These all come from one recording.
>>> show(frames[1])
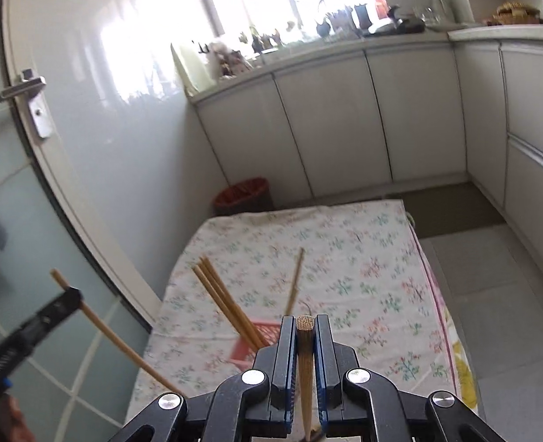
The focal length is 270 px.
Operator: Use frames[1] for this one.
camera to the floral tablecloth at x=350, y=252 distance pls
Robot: 22.0 inches
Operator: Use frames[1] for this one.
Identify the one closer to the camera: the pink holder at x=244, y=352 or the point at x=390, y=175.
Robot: the pink holder at x=244, y=352
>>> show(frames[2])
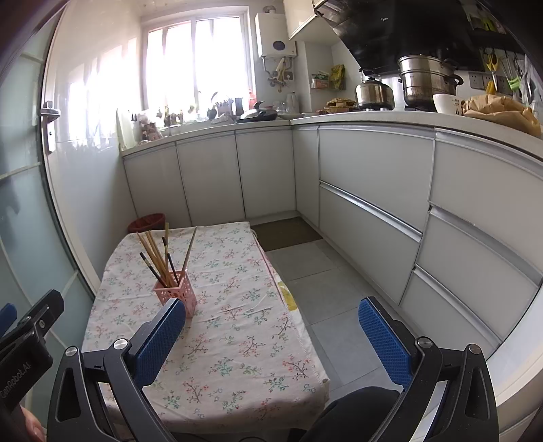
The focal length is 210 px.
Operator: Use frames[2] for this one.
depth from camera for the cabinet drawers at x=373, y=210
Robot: 29.4 inches
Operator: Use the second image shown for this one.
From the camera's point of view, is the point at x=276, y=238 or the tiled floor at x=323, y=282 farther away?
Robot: the point at x=276, y=238
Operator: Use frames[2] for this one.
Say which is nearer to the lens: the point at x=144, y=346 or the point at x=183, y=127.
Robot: the point at x=144, y=346
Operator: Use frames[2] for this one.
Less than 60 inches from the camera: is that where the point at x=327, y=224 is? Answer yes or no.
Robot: yes
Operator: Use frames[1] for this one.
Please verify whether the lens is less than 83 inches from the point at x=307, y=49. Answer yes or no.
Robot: yes
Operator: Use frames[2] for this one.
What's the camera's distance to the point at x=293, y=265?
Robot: 44.3 inches
